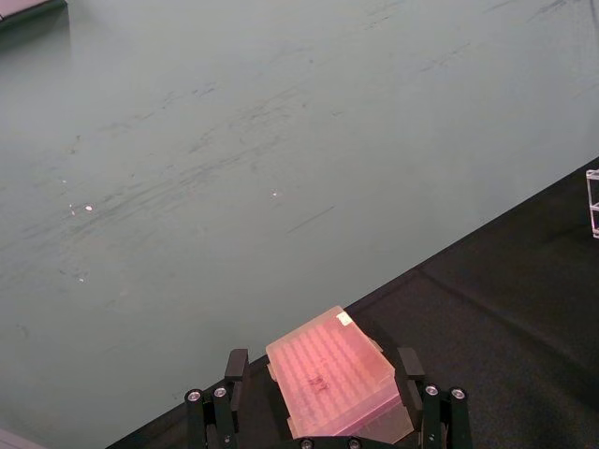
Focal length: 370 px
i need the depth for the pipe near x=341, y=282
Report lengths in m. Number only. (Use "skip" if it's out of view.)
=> skip
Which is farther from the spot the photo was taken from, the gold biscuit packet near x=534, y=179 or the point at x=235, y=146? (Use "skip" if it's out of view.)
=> skip
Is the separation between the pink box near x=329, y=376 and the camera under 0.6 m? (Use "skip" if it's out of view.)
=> Yes
